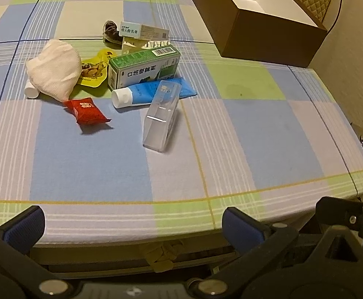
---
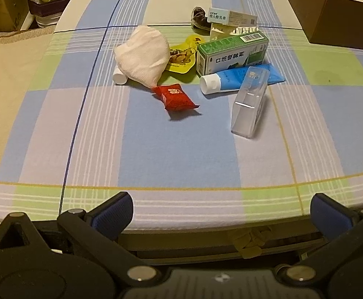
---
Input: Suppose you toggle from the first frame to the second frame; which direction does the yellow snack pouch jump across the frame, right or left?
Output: Right.
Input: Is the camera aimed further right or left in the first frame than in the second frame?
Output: Right.
